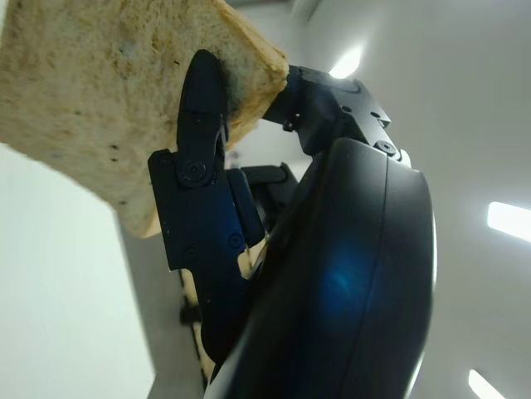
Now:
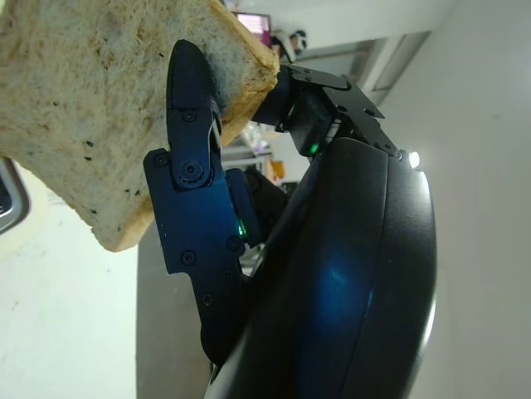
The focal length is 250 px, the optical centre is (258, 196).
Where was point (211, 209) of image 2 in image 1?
moved
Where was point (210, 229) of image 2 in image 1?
moved
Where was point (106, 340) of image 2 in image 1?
[89, 207]
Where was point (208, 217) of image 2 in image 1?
moved
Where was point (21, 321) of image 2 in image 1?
out of view
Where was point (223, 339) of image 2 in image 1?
on the gripper
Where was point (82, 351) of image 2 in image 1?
[68, 213]
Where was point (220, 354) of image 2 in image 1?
on the gripper
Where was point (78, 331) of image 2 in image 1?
[58, 192]
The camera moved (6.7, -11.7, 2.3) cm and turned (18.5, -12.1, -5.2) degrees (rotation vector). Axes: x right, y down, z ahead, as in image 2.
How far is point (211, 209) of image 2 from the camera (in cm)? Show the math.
Same point in image 1: it moved, so can't triangulate
Depth ≈ 7.5 cm
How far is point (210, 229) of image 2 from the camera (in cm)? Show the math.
Same point in image 1: it moved, so can't triangulate
Depth ≈ 7.4 cm
